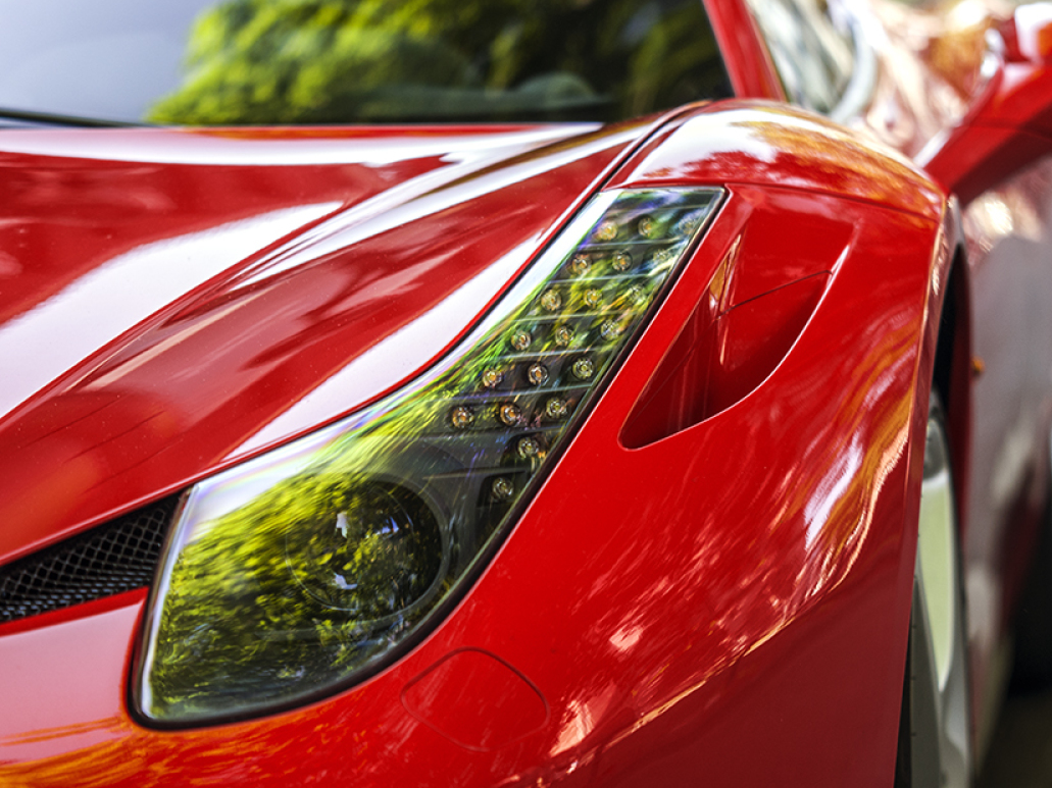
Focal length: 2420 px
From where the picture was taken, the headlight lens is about 1.79 metres away.
